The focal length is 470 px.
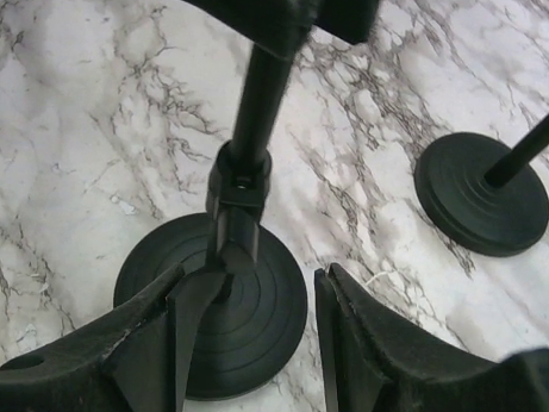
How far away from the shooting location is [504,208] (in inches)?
13.89

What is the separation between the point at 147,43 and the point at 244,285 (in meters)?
0.232

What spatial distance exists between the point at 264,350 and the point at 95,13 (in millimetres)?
314

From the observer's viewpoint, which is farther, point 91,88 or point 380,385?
point 91,88

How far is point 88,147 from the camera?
1.060 feet

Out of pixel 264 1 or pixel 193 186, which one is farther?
pixel 193 186

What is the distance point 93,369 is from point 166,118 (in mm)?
299

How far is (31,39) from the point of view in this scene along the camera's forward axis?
36.3 centimetres

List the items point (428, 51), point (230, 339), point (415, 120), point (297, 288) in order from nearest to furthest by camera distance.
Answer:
point (230, 339) < point (297, 288) < point (415, 120) < point (428, 51)

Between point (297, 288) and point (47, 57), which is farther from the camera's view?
point (47, 57)

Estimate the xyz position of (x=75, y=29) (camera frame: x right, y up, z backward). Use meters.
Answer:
(-0.162, 0.144, -0.380)

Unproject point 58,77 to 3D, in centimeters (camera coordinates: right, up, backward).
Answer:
(-16.1, 9.6, -34.9)

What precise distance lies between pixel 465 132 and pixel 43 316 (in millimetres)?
342

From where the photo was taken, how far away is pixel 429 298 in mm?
318

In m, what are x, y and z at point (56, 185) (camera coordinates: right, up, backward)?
(-0.141, 0.013, -0.302)

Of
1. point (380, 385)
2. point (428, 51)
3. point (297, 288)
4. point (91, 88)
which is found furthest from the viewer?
point (428, 51)

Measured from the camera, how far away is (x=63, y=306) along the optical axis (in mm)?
263

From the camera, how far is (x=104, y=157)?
32.1 cm

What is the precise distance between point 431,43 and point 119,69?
310mm

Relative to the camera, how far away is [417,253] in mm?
336

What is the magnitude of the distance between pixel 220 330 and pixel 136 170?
13.1 cm

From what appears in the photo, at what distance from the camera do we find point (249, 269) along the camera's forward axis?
0.142 m

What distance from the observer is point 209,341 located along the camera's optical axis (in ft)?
0.827
